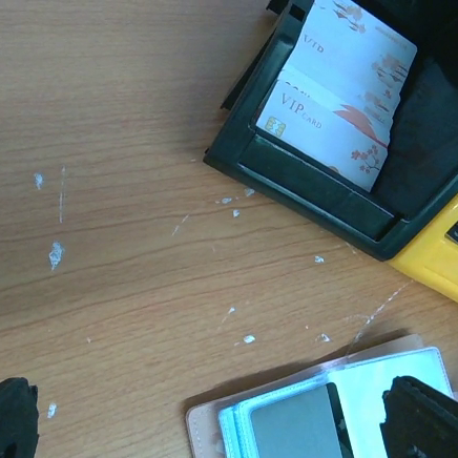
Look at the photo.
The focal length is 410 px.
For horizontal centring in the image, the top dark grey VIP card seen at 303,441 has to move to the left.
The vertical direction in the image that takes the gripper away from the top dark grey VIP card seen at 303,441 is up.
